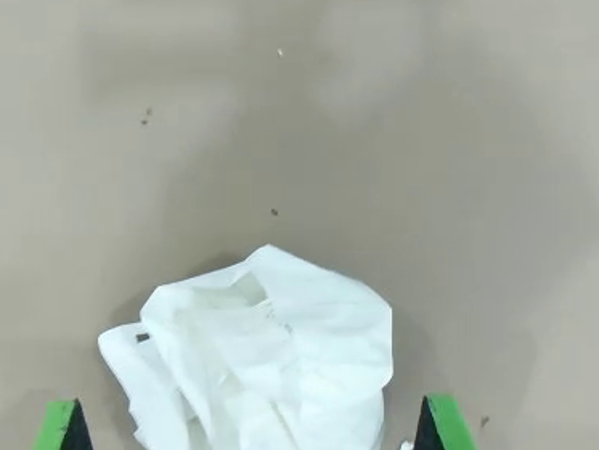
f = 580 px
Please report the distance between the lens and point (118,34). 122 mm
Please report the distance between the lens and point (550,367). 153 mm
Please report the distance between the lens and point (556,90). 130 mm
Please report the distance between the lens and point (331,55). 126 mm
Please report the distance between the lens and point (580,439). 163 mm
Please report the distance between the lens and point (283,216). 136 mm
